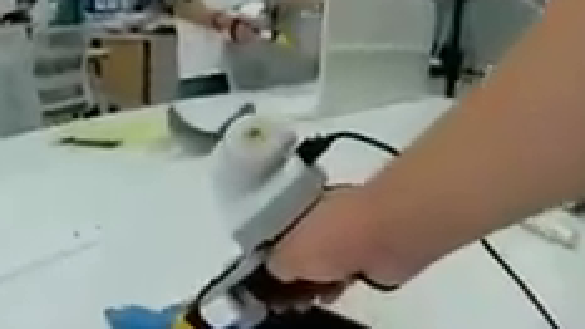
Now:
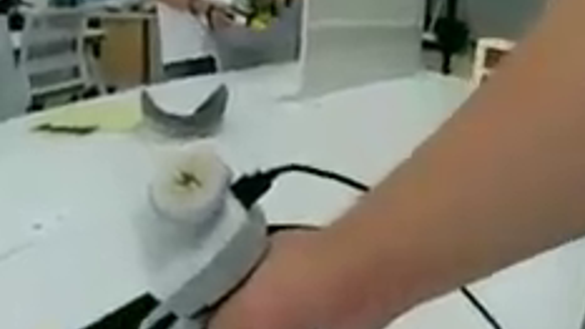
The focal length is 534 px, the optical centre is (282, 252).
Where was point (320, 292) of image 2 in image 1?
moved
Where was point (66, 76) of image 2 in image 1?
[71, 94]
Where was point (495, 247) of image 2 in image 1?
moved
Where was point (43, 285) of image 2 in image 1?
[91, 291]
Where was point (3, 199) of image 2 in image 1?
[35, 207]
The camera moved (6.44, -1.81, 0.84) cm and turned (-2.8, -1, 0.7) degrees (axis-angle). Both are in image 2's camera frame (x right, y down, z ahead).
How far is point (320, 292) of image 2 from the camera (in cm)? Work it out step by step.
Match in image 1: it moved, so can't triangulate
Depth ≈ 26.7 cm
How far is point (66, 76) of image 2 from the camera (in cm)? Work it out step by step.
Match in image 1: (71, 94)
Lens distortion: too large to triangulate
Depth ≈ 301.7 cm
